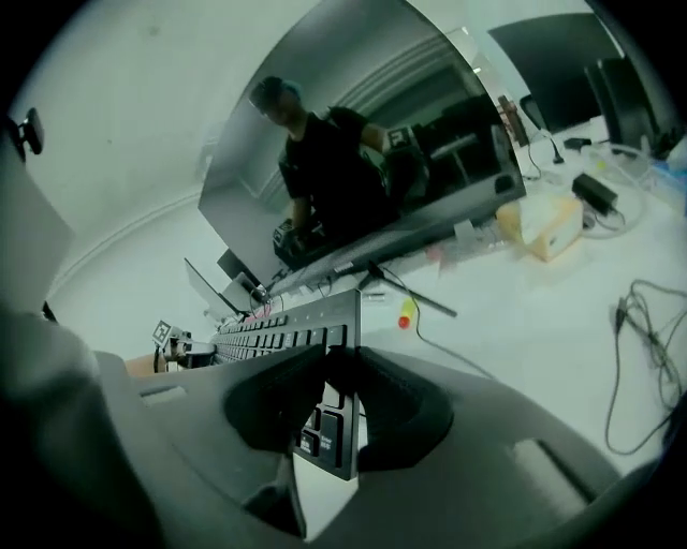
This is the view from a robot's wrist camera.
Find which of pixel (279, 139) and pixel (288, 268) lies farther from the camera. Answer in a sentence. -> I think pixel (288, 268).
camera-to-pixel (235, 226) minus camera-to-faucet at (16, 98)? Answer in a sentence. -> I can't find the faucet in this picture.
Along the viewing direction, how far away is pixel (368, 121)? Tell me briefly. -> 15.6 centimetres, roughly.
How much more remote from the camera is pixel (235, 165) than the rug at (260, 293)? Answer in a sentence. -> I can't see the rug here.
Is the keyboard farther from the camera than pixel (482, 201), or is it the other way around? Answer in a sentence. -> Pixel (482, 201) is farther.
